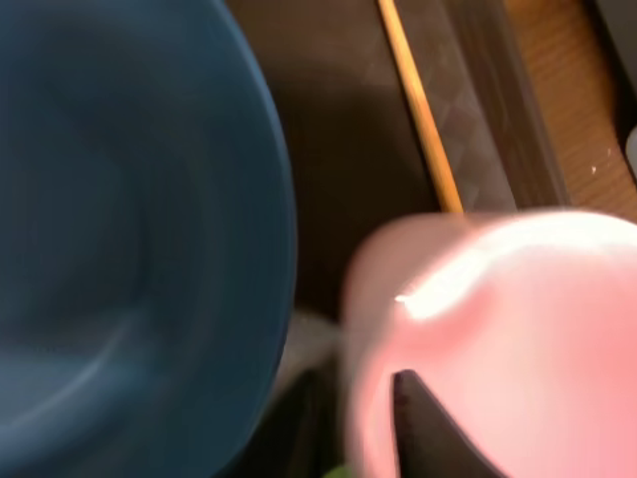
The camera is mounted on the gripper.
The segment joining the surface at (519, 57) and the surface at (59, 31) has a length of 6.7 inches.
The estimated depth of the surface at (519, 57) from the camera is 7.0 inches.
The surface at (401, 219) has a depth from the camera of 6.5 inches.
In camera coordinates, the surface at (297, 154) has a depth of 6.2 inches.
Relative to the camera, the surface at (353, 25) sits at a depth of 6.4 inches.
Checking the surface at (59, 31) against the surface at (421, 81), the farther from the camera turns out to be the surface at (421, 81).
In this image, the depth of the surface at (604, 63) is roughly 7.4 inches.
